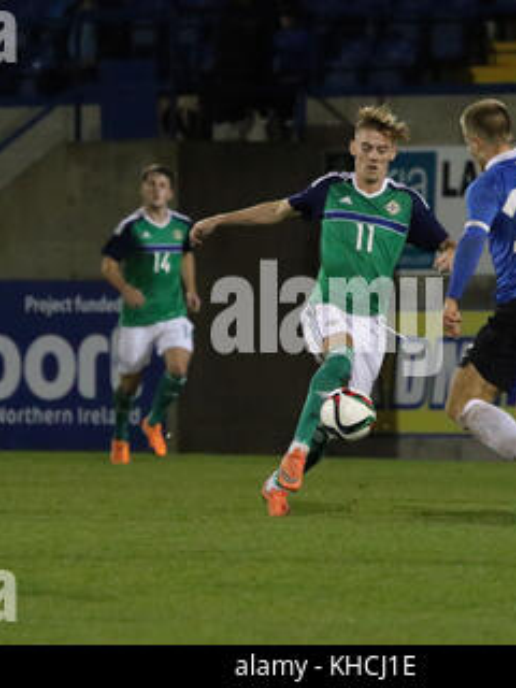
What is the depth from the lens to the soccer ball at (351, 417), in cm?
1044.5
